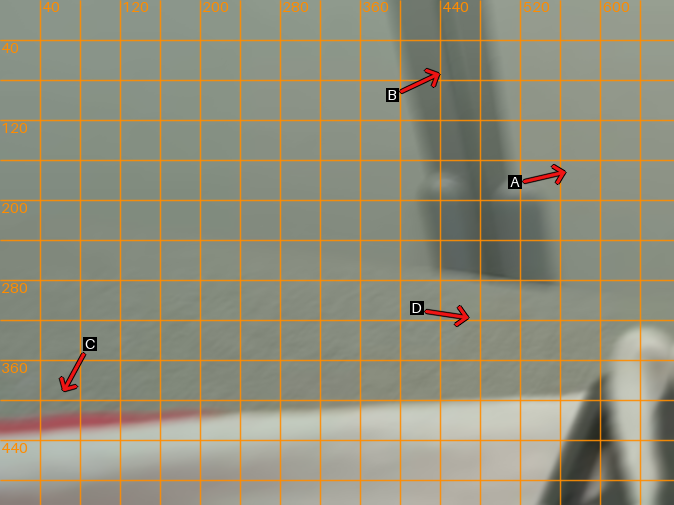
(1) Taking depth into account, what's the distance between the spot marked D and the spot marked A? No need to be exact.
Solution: 334 millimeters.
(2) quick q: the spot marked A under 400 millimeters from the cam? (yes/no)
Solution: No.
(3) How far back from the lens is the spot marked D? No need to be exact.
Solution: 351 millimeters.
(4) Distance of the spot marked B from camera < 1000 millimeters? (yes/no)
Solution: Yes.
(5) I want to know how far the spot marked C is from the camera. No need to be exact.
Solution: 354 millimeters.
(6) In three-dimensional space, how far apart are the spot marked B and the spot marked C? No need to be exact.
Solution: 402 millimeters.
